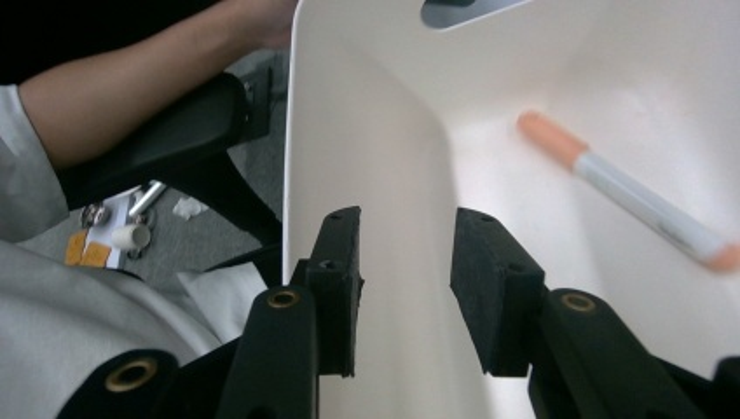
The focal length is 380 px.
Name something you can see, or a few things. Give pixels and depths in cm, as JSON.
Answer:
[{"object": "marker", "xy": [629, 198], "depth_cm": 21.2}]

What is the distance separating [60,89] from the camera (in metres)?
0.339

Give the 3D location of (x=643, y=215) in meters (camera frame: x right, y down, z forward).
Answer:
(0.150, 0.003, 0.207)

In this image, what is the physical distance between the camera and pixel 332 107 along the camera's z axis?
174mm

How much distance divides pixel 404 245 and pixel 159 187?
1411mm

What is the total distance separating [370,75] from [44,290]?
32.5 centimetres

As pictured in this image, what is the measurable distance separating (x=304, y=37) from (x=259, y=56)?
147.5 centimetres

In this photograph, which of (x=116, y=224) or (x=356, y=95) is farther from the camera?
(x=116, y=224)

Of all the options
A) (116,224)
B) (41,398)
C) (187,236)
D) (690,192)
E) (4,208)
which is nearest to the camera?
(690,192)

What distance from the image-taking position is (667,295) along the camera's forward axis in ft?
0.639

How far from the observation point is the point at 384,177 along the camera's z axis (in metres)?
0.219

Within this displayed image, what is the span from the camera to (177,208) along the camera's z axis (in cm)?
132.9

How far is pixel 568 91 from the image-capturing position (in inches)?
9.44

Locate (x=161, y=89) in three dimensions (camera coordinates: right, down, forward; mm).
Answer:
(-191, -110, 345)

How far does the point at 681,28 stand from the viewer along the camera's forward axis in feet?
0.616

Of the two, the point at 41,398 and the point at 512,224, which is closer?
the point at 512,224

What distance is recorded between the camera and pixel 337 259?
78mm

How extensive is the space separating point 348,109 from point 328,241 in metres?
0.119
